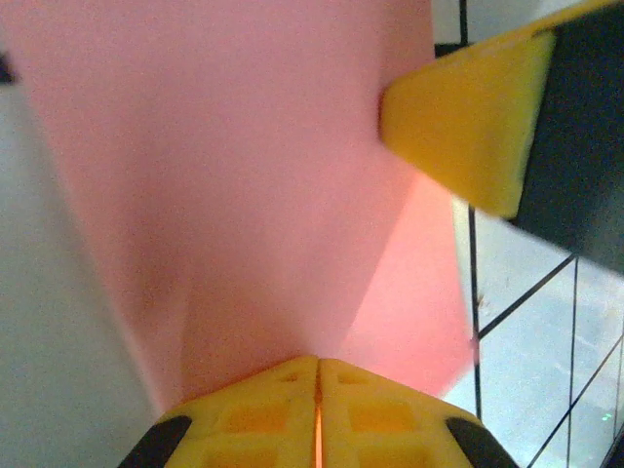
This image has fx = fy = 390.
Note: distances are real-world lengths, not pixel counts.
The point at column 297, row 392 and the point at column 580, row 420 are 26 cm apart.
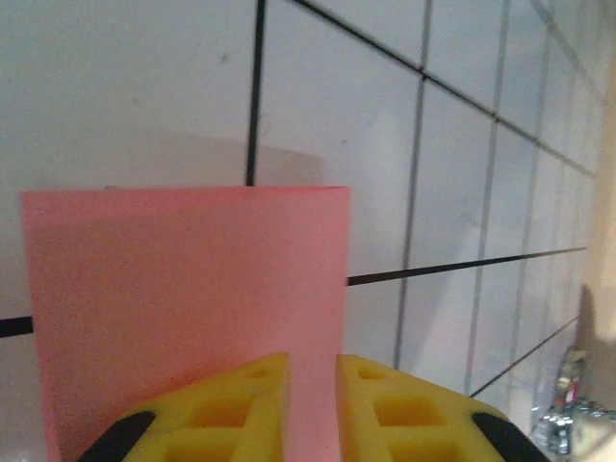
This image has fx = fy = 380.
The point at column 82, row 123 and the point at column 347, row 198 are 10 cm apart.
